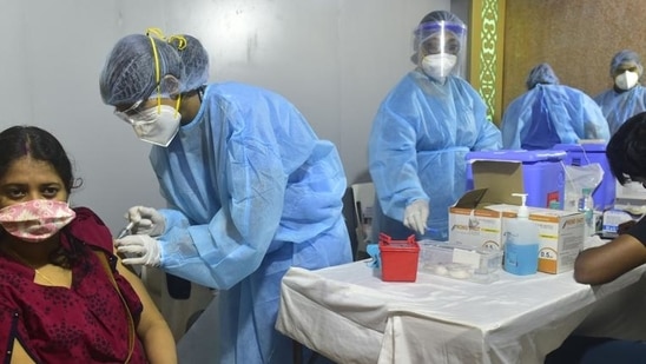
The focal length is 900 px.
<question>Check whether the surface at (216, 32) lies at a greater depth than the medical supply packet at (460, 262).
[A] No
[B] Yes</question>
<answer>[B] Yes</answer>
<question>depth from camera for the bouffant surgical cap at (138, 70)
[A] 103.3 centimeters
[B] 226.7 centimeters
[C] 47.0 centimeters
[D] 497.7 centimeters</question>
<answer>[B] 226.7 centimeters</answer>
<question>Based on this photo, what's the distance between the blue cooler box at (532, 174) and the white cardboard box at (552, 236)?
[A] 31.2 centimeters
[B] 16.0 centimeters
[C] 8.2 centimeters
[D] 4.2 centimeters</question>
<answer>[A] 31.2 centimeters</answer>
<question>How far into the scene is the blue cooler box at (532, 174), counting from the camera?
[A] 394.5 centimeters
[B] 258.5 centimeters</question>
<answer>[B] 258.5 centimeters</answer>
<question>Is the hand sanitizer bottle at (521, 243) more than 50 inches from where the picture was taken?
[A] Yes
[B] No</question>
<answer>[A] Yes</answer>
